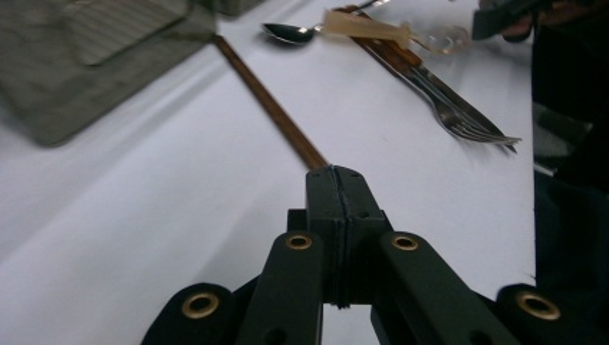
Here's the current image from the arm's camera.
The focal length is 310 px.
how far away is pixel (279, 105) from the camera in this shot Around 21.1 centimeters.
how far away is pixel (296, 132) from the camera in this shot Around 19.9 centimeters.
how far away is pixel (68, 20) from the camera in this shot Around 13.7 centimeters.
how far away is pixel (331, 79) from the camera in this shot Around 24.3 centimeters.
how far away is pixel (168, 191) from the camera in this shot Around 16.2 centimeters.
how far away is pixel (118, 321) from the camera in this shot Around 12.5 centimeters.
